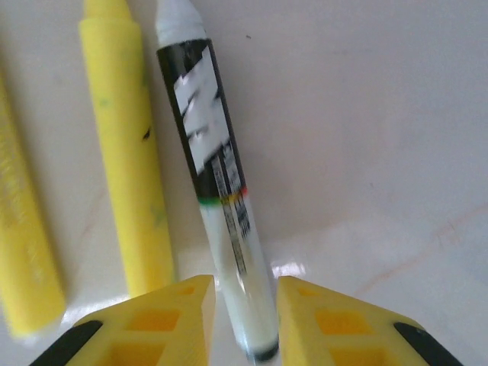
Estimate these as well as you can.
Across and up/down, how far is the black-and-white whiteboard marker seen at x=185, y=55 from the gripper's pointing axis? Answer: 0.016 m left / 0.067 m up
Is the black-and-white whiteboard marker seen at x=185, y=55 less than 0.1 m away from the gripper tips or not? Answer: yes
